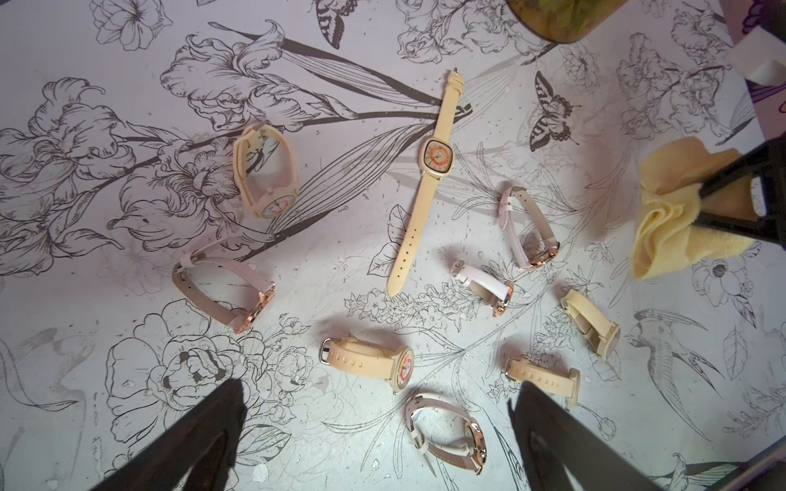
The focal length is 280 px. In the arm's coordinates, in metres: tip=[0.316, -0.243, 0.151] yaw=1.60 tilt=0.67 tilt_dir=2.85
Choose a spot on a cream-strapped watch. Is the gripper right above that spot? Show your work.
Cream-strapped watch: pixel (435, 159)
Spot straight below the gripper: (341, 335)
Gap right in the image ≈ 0.087 m
Gap up in the image ≈ 0.148 m
Image right, in the arm's axes = (cos(yaw), sin(yaw)) = (cos(1.60), sin(1.60)) = (-0.029, 1.000)
Image up, in the arm's axes = (-sin(yaw), cos(yaw)) = (-1.000, -0.029)
Move = gap right · image right + gap up · image up = 0.087 · (-0.029, 1.000) + 0.148 · (-1.000, -0.029) = (-0.151, 0.083) m
Goal = tip + move = (0.316, -0.243) + (-0.151, 0.083) = (0.165, -0.160) m
Distance to move = √((-0.151)² + 0.083²) = 0.172 m
Lined up (within 0.02 m)? 0.172 ≥ 0.02, so no
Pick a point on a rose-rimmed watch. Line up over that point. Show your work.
Rose-rimmed watch: pixel (473, 461)
Spot straight below the gripper: (341, 335)
Gap right in the image ≈ 0.112 m
Gap up in the image ≈ -0.100 m
Image right, in the arm's axes = (cos(yaw), sin(yaw)) = (cos(1.60), sin(1.60)) = (-0.029, 1.000)
Image up, in the arm's axes = (-sin(yaw), cos(yaw)) = (-1.000, -0.029)
Move = gap right · image right + gap up · image up = 0.112 · (-0.029, 1.000) + (-0.100) · (-1.000, -0.029) = (0.097, 0.115) m
Goal = tip + move = (0.316, -0.243) + (0.097, 0.115) = (0.413, -0.128) m
Distance to move = √(0.097² + 0.115²) = 0.150 m
Lined up before the move (within 0.02 m)? 0.150 ≥ 0.02, so no
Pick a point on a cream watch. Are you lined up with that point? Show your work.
Cream watch: pixel (599, 329)
Spot straight below the gripper: (341, 335)
Gap right in the image ≈ 0.243 m
Gap up in the image ≈ -0.004 m
Image right, in the arm's axes = (cos(yaw), sin(yaw)) = (cos(1.60), sin(1.60)) = (-0.029, 1.000)
Image up, in the arm's axes = (-sin(yaw), cos(yaw)) = (-1.000, -0.029)
Move = gap right · image right + gap up · image up = 0.243 · (-0.029, 1.000) + (-0.004) · (-1.000, -0.029) = (-0.003, 0.243) m
Goal = tip + move = (0.316, -0.243) + (-0.003, 0.243) = (0.313, 0.000) m
Distance to move = √((-0.003)² + 0.243²) = 0.243 m
Lined up (within 0.02 m)? 0.243 ≥ 0.02, so no
